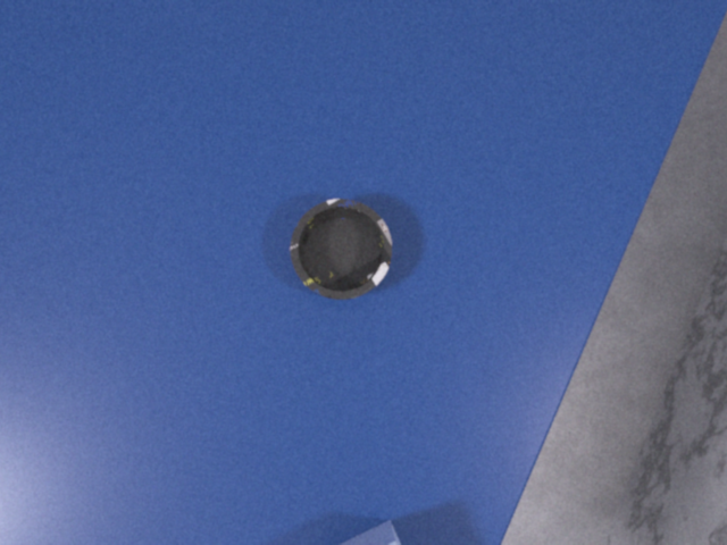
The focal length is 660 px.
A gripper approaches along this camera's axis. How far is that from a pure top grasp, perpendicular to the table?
8 degrees

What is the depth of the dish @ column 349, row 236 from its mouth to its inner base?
19 mm

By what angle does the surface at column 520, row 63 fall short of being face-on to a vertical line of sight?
0 degrees

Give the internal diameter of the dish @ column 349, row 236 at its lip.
48 mm

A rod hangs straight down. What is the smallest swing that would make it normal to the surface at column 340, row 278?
0 degrees

